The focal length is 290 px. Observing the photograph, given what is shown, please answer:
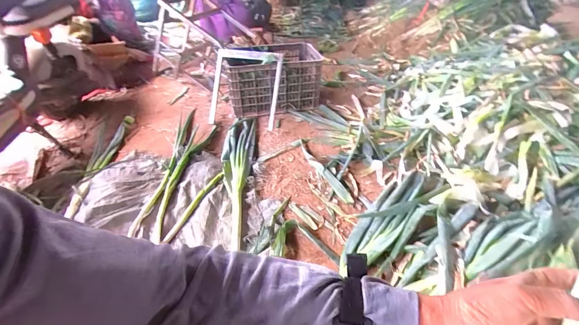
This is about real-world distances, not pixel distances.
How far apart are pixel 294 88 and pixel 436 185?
847 millimetres

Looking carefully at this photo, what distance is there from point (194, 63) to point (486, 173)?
192.3cm

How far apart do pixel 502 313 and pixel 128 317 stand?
30.7cm

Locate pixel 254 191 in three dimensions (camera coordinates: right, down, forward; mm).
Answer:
(-142, 116, 1164)

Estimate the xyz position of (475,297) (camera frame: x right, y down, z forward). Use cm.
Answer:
(16.1, 11.7, 25.0)

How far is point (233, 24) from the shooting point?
1.835 meters

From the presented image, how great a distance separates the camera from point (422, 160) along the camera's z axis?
4.270 feet

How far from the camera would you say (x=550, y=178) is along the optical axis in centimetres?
107.1

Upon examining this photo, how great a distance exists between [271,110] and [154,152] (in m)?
0.603

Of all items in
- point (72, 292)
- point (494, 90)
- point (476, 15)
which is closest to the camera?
point (72, 292)

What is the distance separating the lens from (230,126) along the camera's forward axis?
1.493 m

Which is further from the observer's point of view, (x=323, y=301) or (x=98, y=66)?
(x=98, y=66)

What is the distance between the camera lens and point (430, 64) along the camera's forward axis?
1.954 m

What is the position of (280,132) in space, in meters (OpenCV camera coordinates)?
(-0.047, -0.157, 1.496)

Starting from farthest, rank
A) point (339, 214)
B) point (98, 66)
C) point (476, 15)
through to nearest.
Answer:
point (476, 15), point (98, 66), point (339, 214)

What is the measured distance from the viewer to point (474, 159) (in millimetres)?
1217

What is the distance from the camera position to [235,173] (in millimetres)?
1217

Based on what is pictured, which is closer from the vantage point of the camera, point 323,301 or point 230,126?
point 323,301

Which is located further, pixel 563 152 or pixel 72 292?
pixel 563 152

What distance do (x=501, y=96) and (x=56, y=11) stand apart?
78.15 inches

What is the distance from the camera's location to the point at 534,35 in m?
1.728

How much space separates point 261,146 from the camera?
1407mm

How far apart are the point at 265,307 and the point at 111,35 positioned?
6.925 feet
